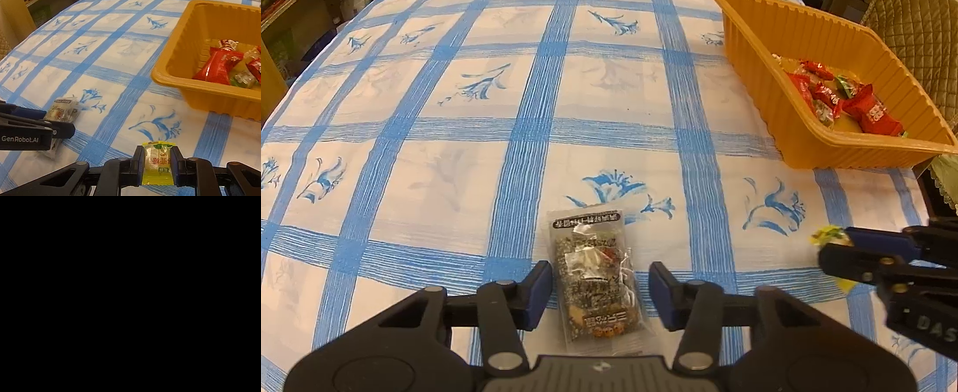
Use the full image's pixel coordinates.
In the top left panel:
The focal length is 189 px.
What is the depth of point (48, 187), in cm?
6.0
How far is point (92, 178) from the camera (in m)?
0.083
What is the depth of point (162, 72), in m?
0.176
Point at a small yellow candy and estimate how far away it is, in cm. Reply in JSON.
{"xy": [157, 164], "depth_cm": 13.1}
